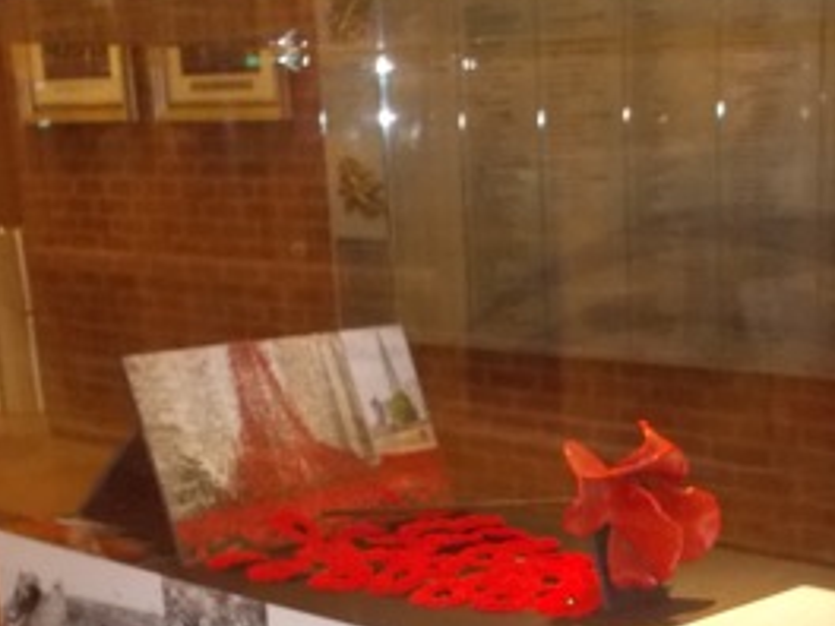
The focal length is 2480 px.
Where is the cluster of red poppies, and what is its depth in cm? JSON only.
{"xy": [425, 564], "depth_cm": 153.2}
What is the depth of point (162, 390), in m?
1.614
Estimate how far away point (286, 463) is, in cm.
168.5
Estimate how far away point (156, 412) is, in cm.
160.9
